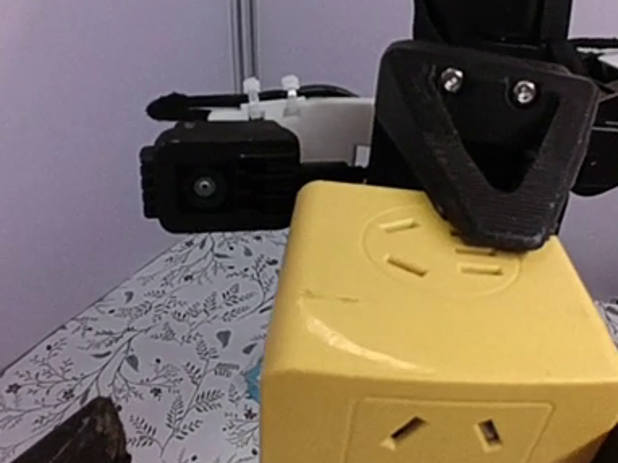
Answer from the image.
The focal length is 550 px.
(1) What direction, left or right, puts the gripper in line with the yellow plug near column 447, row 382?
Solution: Right, that's it.
